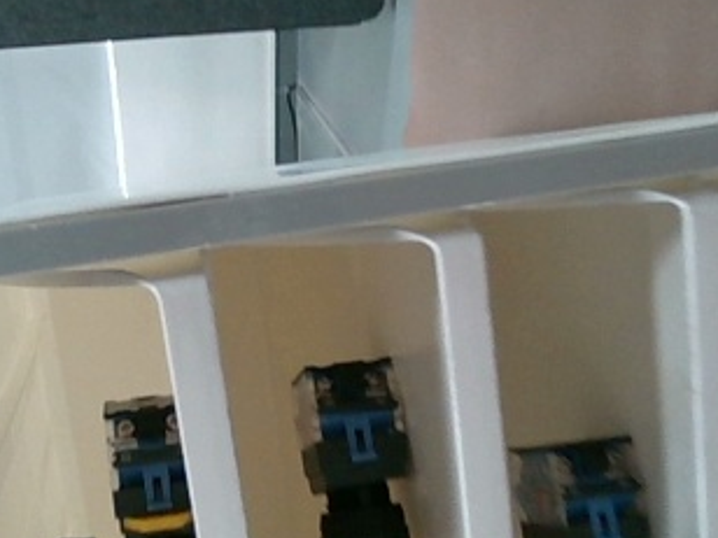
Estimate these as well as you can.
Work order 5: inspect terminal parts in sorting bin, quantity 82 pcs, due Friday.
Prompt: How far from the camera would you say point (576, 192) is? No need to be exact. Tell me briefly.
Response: Roughly 222 mm.

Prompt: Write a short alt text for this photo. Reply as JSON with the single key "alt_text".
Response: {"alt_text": "A tilted view of a white bin with compartments, holding small black parts with blue pieces on them."}

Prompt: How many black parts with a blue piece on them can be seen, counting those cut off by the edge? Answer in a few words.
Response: Three parts

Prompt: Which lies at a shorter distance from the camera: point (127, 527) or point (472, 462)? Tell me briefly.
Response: Point (472, 462) is nearer the lens.

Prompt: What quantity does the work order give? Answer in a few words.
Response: 82 pcs

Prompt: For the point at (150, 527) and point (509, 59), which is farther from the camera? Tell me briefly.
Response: Point (509, 59) lies farther out.

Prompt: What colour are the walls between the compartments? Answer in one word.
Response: White

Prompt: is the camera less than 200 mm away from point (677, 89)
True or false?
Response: false

